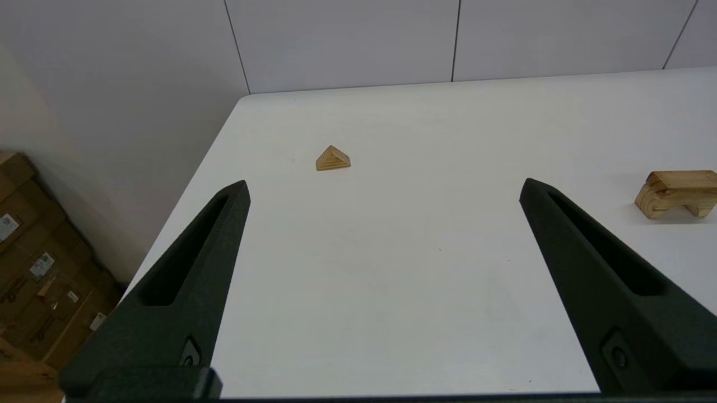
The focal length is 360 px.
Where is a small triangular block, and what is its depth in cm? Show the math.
Location: (332, 160)
Opposite edges: (317, 159), (346, 155)
Apparent size = sqrt((346 - 317)**2 + (159 - 155)**2) = 29 px
Real size ~ 4.2 cm
Depth = focal length * real size / apparent size = 360 * 4.2 / 29 = 52.1 cm
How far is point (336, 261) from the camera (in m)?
0.377
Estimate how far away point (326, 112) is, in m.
0.638
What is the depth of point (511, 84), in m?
0.679
